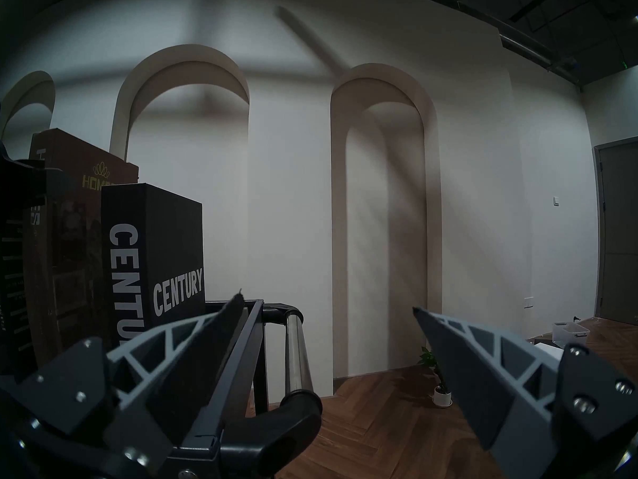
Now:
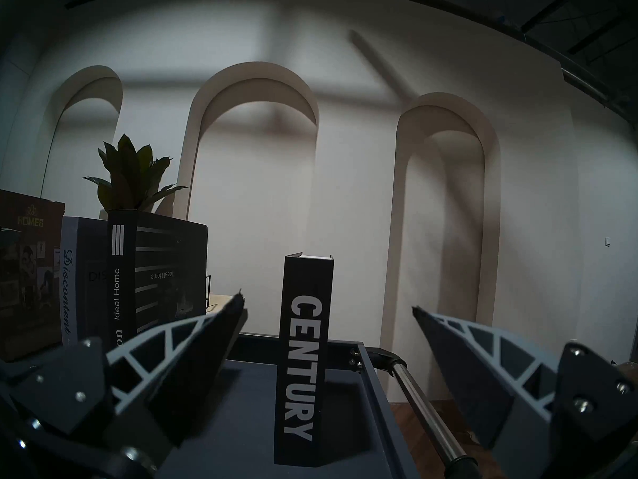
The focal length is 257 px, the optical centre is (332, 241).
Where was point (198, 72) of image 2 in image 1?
[125, 61]
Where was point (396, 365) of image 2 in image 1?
[290, 316]
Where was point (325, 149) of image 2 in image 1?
[258, 126]
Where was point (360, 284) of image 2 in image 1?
[306, 261]
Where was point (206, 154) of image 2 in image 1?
[137, 143]
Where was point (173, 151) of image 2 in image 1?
[104, 143]
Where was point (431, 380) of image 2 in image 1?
[389, 352]
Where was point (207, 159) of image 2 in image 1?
[138, 149]
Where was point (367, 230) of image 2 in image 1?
[308, 206]
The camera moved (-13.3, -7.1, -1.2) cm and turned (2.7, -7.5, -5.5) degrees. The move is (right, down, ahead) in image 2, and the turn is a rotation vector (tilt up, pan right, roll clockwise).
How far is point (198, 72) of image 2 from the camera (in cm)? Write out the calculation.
Match in image 1: (125, 61)
Lens distortion: too large to triangulate
Estimated depth ≈ 145.7 cm
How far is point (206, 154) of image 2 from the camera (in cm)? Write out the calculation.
Match in image 1: (137, 143)
Lens distortion: too large to triangulate
Estimated depth ≈ 163.7 cm
